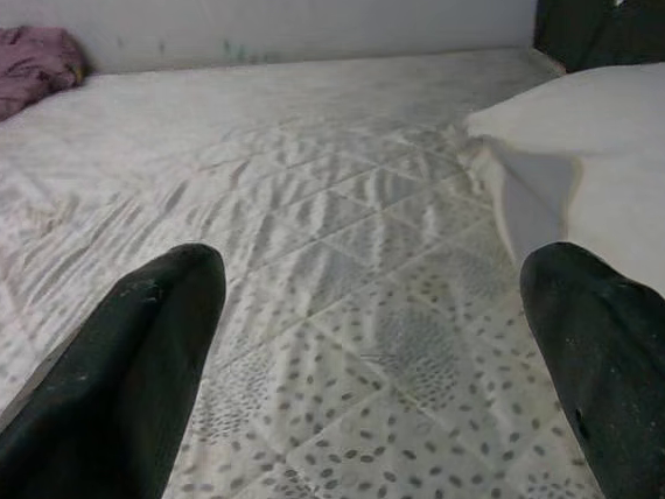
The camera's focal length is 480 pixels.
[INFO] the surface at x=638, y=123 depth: 13.3in
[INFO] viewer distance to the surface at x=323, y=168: 27.2in
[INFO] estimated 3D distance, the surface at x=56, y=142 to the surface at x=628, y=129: 36.3in
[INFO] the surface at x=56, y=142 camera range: 35.0in
